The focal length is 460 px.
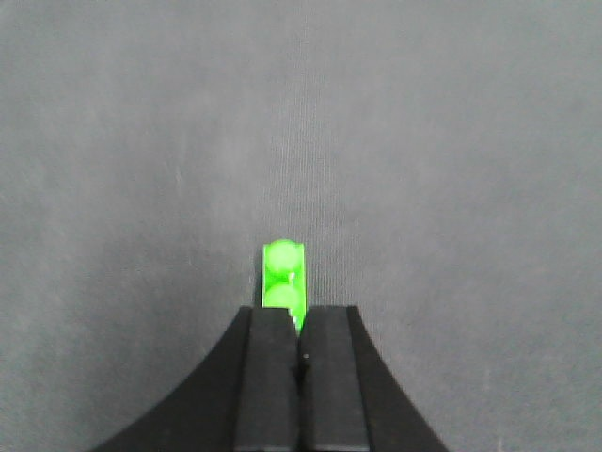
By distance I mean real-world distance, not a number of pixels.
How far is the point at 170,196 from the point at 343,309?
1.040 ft

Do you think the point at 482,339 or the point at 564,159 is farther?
the point at 564,159

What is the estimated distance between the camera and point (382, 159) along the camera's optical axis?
42.4 cm

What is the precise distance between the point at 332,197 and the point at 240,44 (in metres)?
0.197

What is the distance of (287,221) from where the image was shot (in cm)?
39.5

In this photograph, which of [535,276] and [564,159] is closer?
[535,276]

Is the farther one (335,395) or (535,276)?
(535,276)

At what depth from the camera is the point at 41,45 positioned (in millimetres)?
479

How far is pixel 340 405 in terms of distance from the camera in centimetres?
7.9

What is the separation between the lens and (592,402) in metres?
0.338

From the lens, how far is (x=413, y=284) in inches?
14.71

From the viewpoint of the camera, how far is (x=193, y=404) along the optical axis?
79 mm

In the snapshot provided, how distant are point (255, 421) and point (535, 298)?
1.177ft

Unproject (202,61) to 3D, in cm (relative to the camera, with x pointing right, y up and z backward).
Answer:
(-8.7, 14.5, -47.1)

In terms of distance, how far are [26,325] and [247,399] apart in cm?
33.8

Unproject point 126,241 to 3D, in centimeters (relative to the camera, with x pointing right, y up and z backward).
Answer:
(-13.4, -3.0, -38.4)

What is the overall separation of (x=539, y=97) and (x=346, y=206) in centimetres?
23.2

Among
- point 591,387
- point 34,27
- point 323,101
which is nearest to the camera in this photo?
point 591,387

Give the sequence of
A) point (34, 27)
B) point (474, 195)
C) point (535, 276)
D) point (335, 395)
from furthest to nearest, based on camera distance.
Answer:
point (34, 27)
point (474, 195)
point (535, 276)
point (335, 395)

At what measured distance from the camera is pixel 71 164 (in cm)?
41.6

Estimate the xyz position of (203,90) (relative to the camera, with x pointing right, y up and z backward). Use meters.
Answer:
(-0.084, 0.112, -0.454)

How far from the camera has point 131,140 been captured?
42.8cm

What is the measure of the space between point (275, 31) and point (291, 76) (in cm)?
6.4
